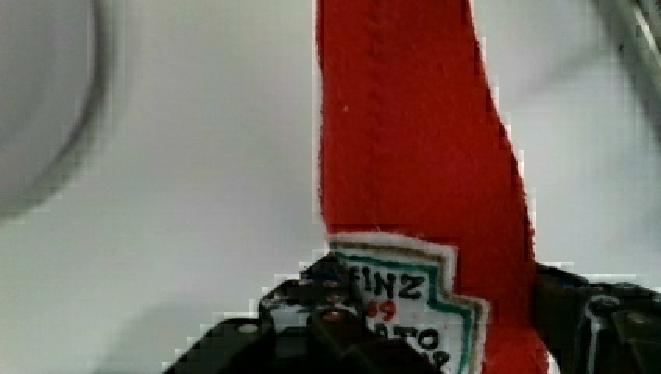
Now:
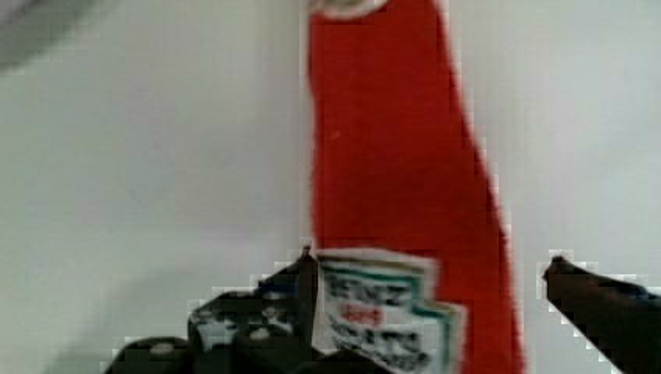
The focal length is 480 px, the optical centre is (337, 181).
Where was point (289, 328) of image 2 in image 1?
on the gripper
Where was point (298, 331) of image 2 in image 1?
on the gripper
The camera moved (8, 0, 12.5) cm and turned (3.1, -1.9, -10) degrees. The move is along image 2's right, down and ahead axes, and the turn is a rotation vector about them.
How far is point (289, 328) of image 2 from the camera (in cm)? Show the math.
Same point in image 1: it moves with the camera, so can't triangulate
Estimated depth ~ 10.7 cm
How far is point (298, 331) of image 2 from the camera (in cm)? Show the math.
Same point in image 1: it moves with the camera, so can't triangulate
Estimated depth ~ 11.1 cm
